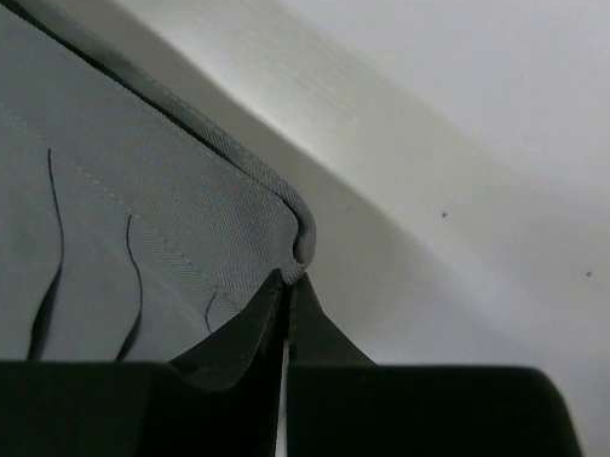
How far from the camera would you say the point at (78,13) is? A rough figure will do. Answer in a sentence.
=> Its depth is about 265mm.
Is the point at (144,231) less than 500mm from the camera? Write 1 for yes and 0 for no.
=> 1
Can you tell how far the point at (570,24) is from the camera? A rough figure will do. Tell me briefly.
=> 229mm from the camera.
From the camera, how far is the point at (452,111)? A rough figure will do. Tell me briefly.
=> 240mm from the camera.
What is the direct line distance between the point at (372,184) and the point at (452,111)? A rough figure will do. Answer in a sentence.
=> That's roughly 55mm.
